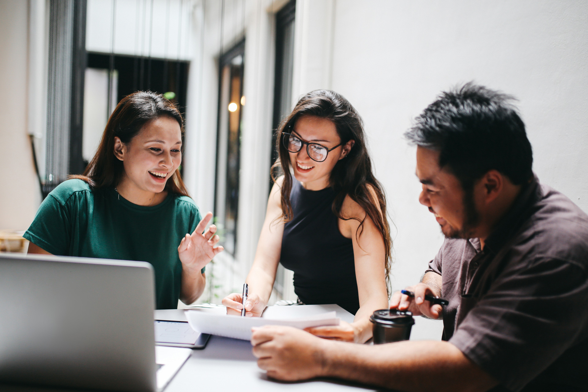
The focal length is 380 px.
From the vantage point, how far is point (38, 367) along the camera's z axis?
79 cm

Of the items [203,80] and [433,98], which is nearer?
[433,98]

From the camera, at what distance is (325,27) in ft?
10.5

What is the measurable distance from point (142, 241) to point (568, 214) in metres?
1.41

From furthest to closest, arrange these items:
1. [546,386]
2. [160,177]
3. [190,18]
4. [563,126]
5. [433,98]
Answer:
1. [190,18]
2. [433,98]
3. [160,177]
4. [563,126]
5. [546,386]

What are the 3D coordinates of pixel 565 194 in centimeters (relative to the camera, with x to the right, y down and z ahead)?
(93, 0, 130)

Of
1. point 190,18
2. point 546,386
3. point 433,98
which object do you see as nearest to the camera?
point 546,386

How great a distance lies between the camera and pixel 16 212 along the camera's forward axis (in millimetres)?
3293

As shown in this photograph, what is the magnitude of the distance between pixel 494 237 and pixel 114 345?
890 mm

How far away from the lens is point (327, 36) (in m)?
3.18

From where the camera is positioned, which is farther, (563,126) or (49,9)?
(49,9)

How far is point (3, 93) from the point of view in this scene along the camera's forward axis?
10.4ft

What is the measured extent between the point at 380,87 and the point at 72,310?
7.13 ft

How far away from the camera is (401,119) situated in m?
2.20

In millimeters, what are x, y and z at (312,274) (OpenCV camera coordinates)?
(80, 340, 1634)

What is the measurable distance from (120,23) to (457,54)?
14.0ft

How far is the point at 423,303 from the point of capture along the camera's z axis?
1172mm

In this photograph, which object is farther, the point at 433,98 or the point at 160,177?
the point at 433,98

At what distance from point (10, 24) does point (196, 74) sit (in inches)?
87.1

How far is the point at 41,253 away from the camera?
1384mm

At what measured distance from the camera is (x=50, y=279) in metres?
0.74

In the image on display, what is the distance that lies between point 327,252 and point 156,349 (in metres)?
0.80

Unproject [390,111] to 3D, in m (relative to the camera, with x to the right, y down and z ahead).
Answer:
(0.59, -0.52, 2.33)
